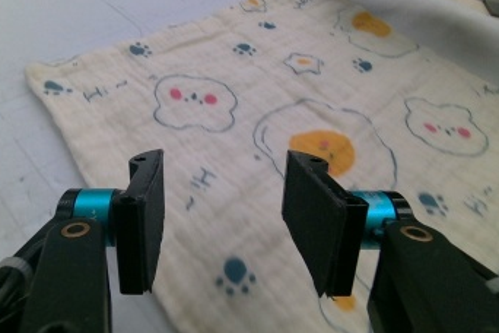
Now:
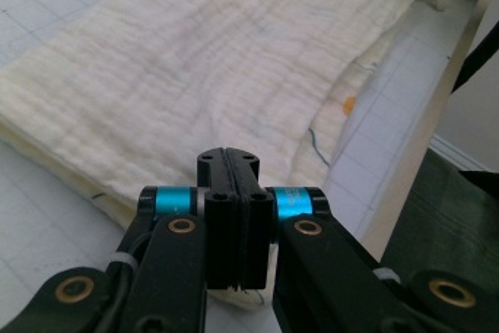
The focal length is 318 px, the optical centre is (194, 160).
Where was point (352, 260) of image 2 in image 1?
on the gripper
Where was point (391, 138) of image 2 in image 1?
out of view
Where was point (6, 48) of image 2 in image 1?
hidden
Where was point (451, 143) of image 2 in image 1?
out of view
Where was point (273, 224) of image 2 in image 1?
on the gripper
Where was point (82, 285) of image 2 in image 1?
on the gripper
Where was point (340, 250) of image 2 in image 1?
on the gripper
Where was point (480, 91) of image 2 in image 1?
out of view
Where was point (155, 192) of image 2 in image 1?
on the gripper
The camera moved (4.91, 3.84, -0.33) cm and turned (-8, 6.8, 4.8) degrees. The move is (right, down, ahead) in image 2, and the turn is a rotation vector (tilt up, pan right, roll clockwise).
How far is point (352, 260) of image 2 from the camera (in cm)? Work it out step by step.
In image 1: it moves with the camera, so can't triangulate
Depth ≈ 6.0 cm
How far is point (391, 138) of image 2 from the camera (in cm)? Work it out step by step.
In image 1: out of view, so can't triangulate
Depth ≈ 17.6 cm
